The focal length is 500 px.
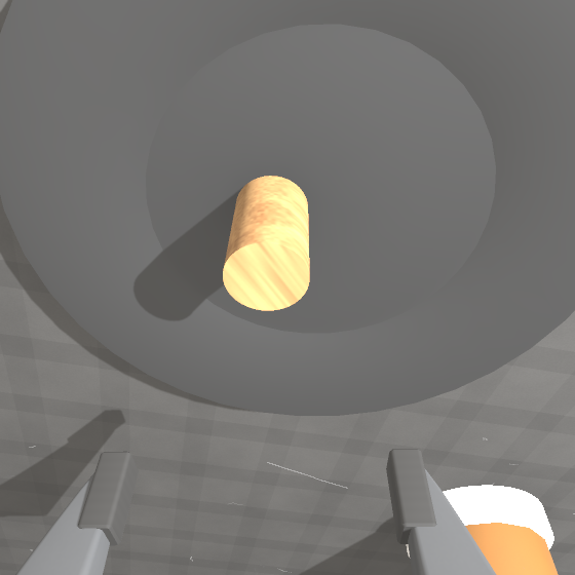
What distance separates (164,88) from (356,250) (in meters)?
0.087

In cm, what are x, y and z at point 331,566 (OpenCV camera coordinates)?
(3.3, 21.3, 38.4)

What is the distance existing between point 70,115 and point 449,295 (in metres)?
0.150

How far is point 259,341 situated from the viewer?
8.63 inches

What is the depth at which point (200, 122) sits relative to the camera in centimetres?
16.0

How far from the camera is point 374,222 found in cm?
18.2

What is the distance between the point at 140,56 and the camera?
0.143 meters

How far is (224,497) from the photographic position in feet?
1.050

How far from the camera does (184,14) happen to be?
5.34 inches

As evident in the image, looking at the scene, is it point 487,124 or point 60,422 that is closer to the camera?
point 487,124

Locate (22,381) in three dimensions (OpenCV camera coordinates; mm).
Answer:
(-132, 47, 250)

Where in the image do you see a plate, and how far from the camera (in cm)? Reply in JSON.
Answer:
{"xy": [330, 110], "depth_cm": 15.7}

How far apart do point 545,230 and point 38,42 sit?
169 mm

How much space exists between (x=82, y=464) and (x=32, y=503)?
2.63 inches

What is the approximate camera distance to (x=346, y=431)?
27.2 centimetres

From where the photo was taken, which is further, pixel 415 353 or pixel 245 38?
pixel 415 353

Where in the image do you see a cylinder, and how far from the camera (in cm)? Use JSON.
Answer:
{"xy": [268, 245], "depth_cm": 14.1}

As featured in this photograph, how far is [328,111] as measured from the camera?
0.514 feet

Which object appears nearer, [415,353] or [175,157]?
[175,157]
